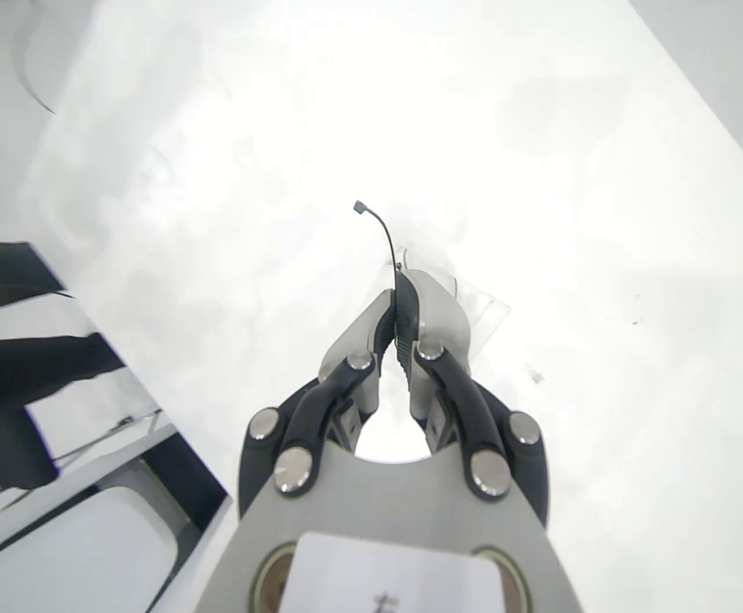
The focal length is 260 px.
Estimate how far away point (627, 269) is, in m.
0.184
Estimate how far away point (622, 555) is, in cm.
22.4
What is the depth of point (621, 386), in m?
0.199
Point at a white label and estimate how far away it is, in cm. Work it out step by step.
Pixel: (336, 573)
Edge pixels: (289, 572), (499, 572)
Span in pixels = 499 - 289 = 210 px
Physical span ≈ 3.6 cm
Depth = focal length · physical span / span in pixels = 260 · 3.6 / 210 = 4.5 cm
